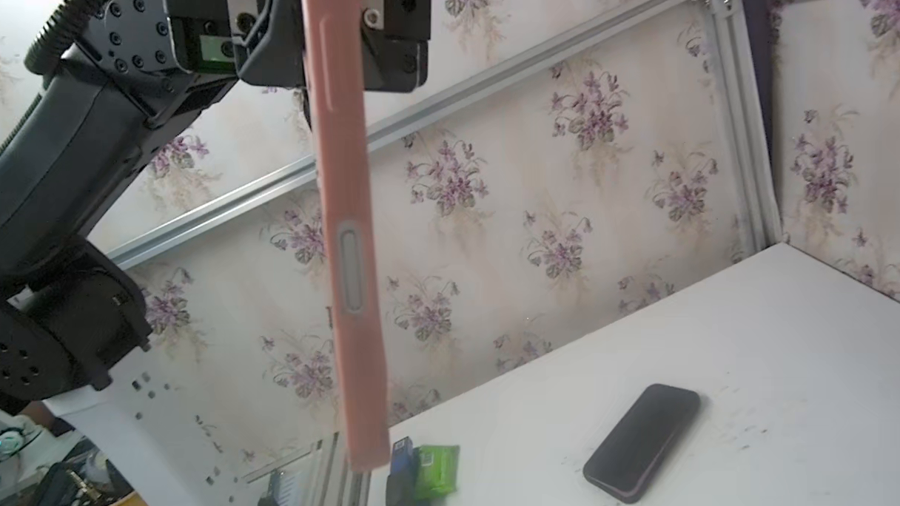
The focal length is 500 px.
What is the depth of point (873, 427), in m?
0.477
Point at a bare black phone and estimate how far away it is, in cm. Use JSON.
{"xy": [625, 462], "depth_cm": 53.9}
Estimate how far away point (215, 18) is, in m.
0.217
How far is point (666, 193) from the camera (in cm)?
79.8
